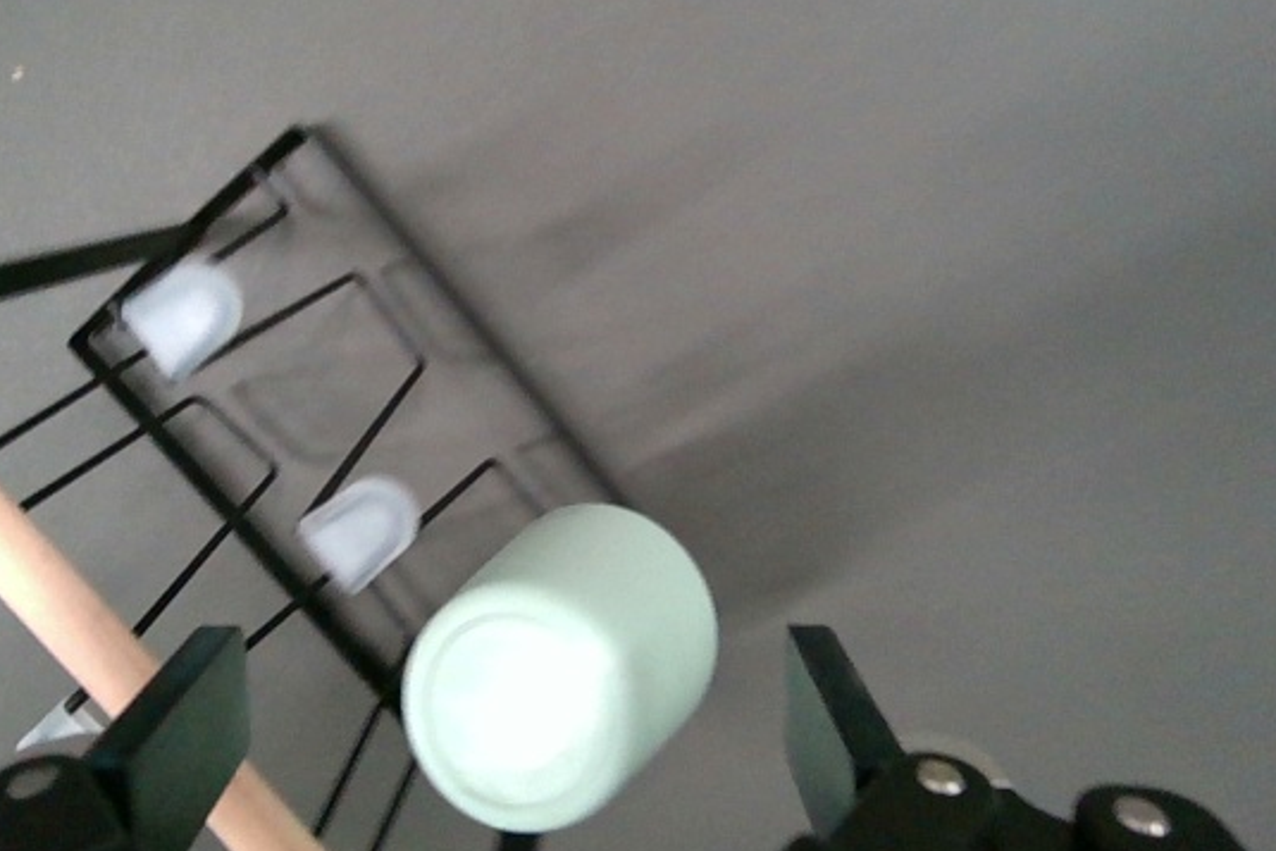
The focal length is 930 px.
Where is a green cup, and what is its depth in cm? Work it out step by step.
Pixel: (556, 666)
Edges: (470, 578), (650, 759)
Span in pixels = sqrt((650 - 470)^2 + (759 - 578)^2) = 255 px
Real span: about 6.3 cm
Distance from the camera = focal length * real span / span in pixels = 930 * 6.3 / 255 = 23.0 cm
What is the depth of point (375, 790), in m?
0.40
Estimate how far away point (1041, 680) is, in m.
0.36
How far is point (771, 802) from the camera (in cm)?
38.4
